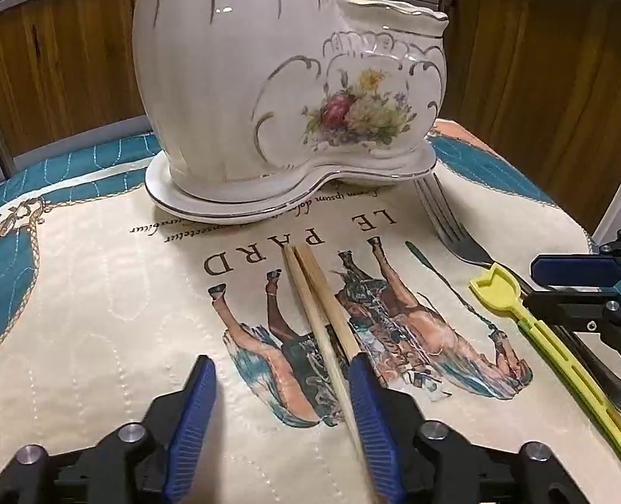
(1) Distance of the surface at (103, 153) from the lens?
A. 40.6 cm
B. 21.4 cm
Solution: B. 21.4 cm
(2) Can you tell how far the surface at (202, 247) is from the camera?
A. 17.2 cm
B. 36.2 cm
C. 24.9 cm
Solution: A. 17.2 cm
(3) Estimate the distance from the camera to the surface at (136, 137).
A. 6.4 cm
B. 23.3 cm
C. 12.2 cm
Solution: B. 23.3 cm
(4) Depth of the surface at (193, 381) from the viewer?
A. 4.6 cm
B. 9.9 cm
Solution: B. 9.9 cm
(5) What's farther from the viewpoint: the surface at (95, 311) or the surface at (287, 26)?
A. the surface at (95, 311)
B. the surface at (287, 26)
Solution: A. the surface at (95, 311)
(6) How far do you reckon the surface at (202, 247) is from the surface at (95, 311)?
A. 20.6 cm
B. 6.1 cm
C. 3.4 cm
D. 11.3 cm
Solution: B. 6.1 cm
